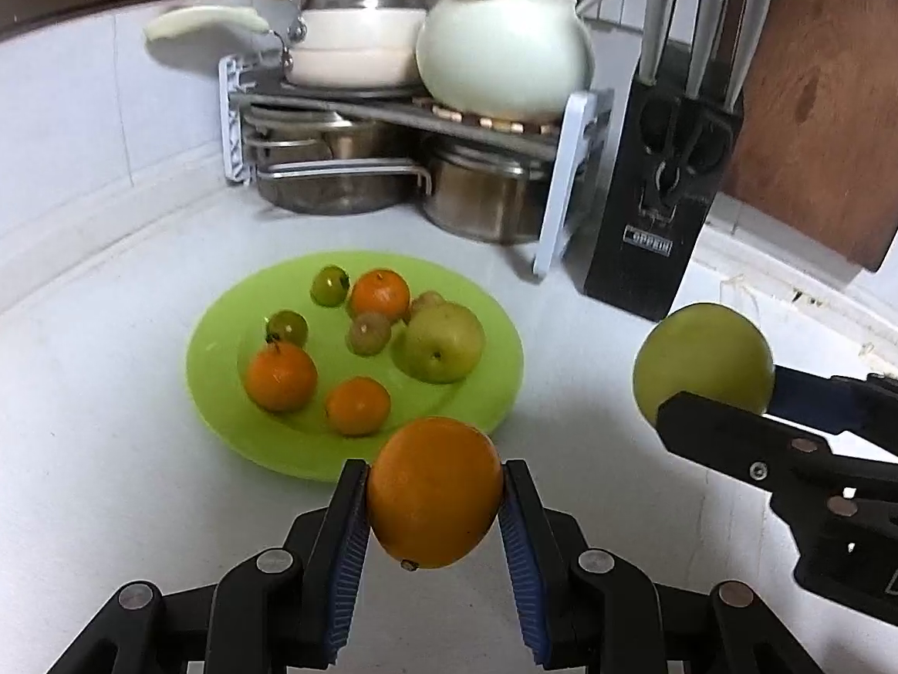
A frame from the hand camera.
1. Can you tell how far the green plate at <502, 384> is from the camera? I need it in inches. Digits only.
11.4
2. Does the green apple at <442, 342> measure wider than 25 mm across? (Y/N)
Y
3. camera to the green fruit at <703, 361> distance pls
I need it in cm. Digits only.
12.6
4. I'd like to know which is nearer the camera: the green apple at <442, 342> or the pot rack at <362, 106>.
green apple
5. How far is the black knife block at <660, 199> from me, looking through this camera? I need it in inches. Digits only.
13.2
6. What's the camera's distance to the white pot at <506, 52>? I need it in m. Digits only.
0.306
